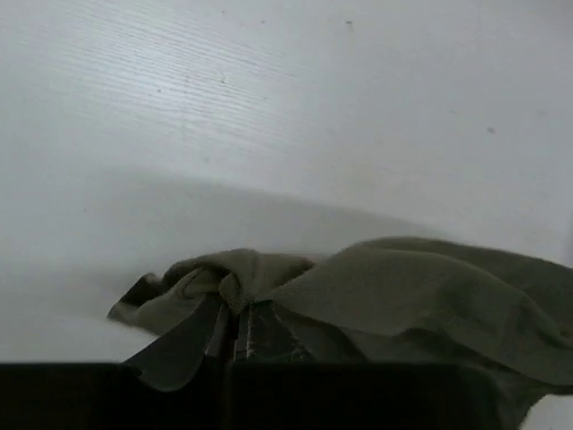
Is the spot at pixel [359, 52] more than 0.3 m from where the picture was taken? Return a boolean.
true
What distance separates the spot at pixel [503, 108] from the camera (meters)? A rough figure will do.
0.54 m
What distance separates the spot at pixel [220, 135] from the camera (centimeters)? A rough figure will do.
42 cm
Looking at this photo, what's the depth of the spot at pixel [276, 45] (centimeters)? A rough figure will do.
44 cm
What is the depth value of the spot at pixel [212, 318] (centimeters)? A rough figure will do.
10 cm
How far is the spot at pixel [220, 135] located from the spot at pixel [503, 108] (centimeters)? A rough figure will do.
34 cm
